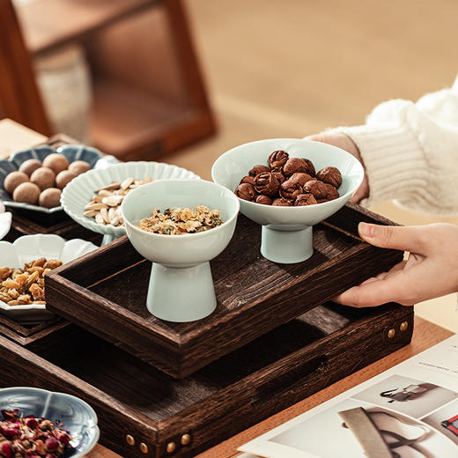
The true width of the bowl with walnut near (289, 189) is 11.4 centimetres.
The true width of the knitted cuff is 8.0 centimetres.
Looking at the wooden tray near (235, 282) and the white flower-shaped dish near (107, 177), what sits nearer the lens is the wooden tray.
